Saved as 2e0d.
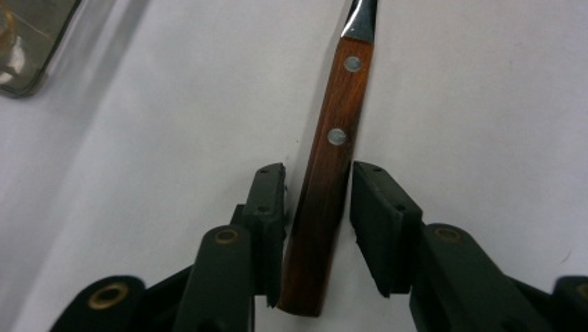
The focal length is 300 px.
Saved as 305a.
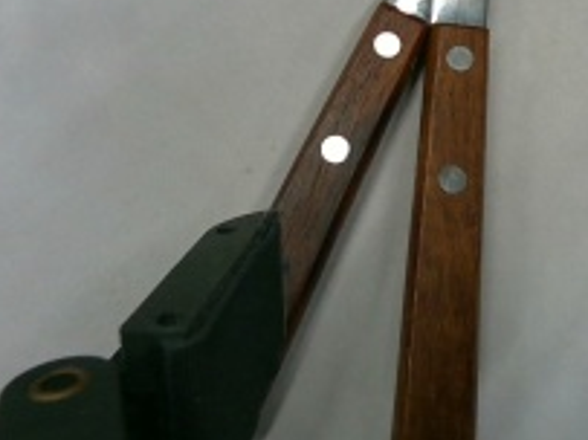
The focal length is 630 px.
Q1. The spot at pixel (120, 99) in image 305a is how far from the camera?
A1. The spot at pixel (120, 99) in image 305a lies at roughly 5.9 in from the camera.

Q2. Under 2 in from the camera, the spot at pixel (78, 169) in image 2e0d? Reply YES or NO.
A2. NO

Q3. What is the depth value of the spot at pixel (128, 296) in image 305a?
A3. The spot at pixel (128, 296) in image 305a sits 5.5 in from the camera.

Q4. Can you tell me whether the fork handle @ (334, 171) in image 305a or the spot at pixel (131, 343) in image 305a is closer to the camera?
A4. The fork handle @ (334, 171) in image 305a and the spot at pixel (131, 343) in image 305a differ in depth, and the closer of them is the spot at pixel (131, 343) in image 305a.

